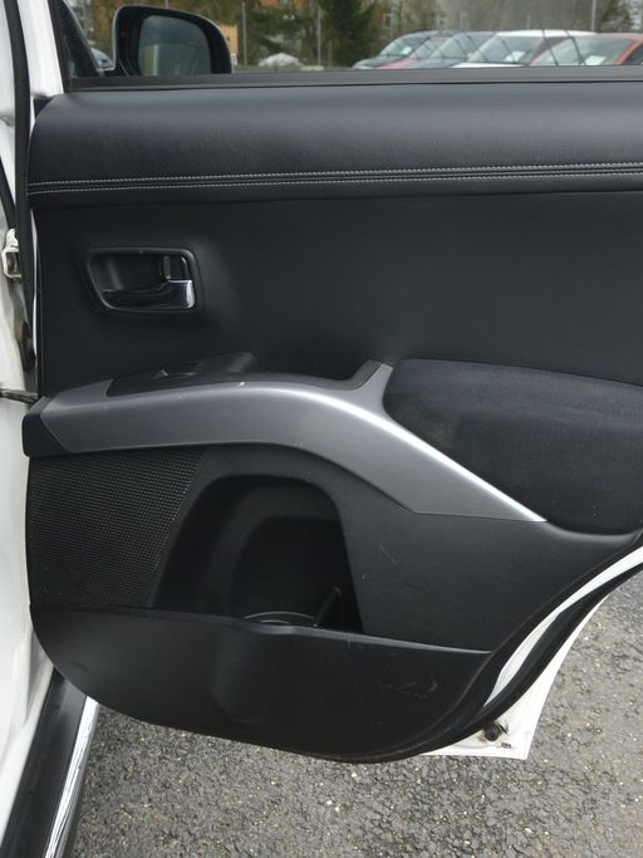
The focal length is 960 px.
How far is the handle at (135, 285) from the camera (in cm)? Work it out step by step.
Opposite edges: (89, 280), (196, 280)
True size ≈ 10.8 cm
Apparent size = 196 - 89 = 107 px
Depth = focal length × true size / apparent size = 960 × 10.8 / 107 = 96.9 cm
